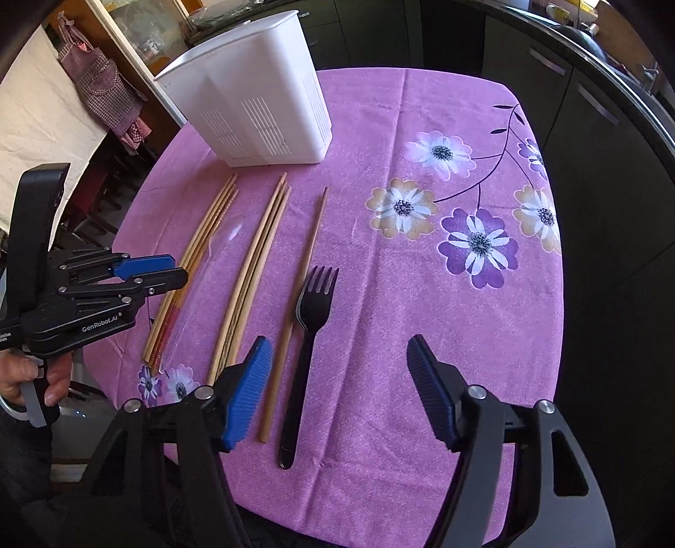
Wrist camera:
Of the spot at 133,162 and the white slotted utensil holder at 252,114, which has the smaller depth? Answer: Looks like the white slotted utensil holder at 252,114.
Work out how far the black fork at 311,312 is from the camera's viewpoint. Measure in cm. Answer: Approximately 18.9 cm.
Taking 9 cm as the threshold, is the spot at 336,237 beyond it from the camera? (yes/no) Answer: yes
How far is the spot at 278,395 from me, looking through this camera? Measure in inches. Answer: About 7.2 in.
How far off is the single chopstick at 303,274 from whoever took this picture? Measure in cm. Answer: Looks like 21.0 cm.
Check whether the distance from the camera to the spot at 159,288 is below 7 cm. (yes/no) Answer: no
